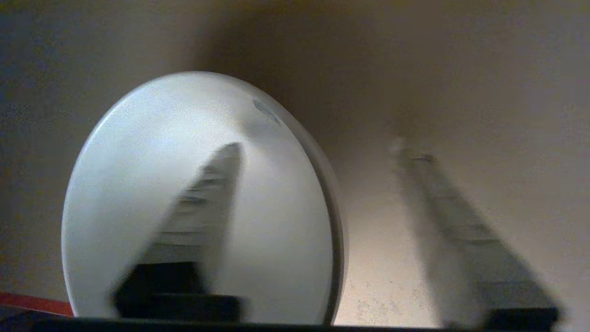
is the camera less than 9 centimetres away from the spot at pixel x=335, y=148
Answer yes or no. Answer: No
Tell me if the spot at pixel x=436, y=56 is nearer to the camera than 8 centimetres. Answer yes or no. Answer: No
I need to know: is the spot at pixel x=445, y=48 over 9 centimetres from the camera? Answer yes or no. Answer: Yes
